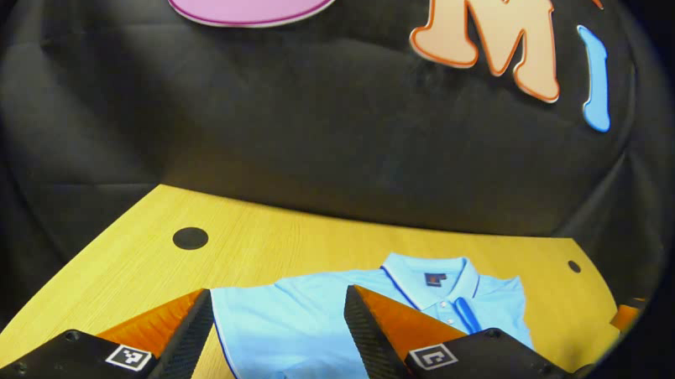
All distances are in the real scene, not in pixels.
the spot at pixel (358, 209) ↔ the spot at pixel (478, 199) distance ... 221 mm
farther object (the spot at pixel (478, 199) | the spot at pixel (352, 97)) ... the spot at pixel (478, 199)
front-most of the spot at pixel (217, 376), the spot at pixel (420, 98) ... the spot at pixel (217, 376)
lens-to-spot at pixel (403, 236) distance ... 450 mm
